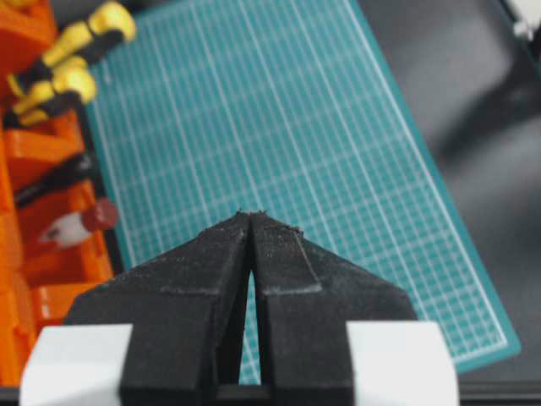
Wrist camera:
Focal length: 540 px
1. Camera distance of the spot at [394, 221]? Give it in mm. Answer in JSON.
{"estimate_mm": 467}
2. How far off is the spot at [418, 269] from whoever took this picture? Give it in mm. Answer in JSON.
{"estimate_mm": 453}
3. Q: distance between the spot at [418, 269] and the spot at [512, 177]? Give it in mm. Answer in JSON.
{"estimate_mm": 119}
4. For this image, is the spot at [459, 184] less than 320 millimetres away from the camera? Answer in JSON.
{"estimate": false}
5. Give the depth of the spot at [524, 196] relative to the camera. Give it in mm. Answer in JSON.
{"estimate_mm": 466}
6. What distance separates the spot at [464, 138] from the camera? Give it in mm. Answer in JSON.
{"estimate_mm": 484}
